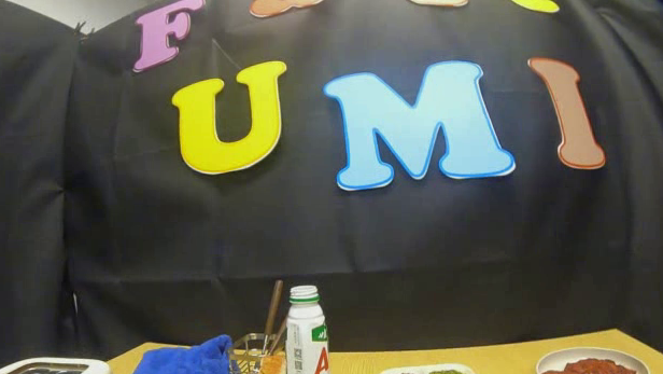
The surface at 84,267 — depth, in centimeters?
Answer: Close to 82.3 cm.
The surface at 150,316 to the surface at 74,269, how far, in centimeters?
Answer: Roughly 33.7 cm in a straight line.
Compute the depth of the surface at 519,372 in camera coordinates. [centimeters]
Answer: 45.6 cm.
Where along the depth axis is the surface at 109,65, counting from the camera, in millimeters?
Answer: Approximately 970 mm.
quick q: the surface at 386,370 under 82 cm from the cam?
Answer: Yes.
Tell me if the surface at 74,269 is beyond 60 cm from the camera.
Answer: Yes.
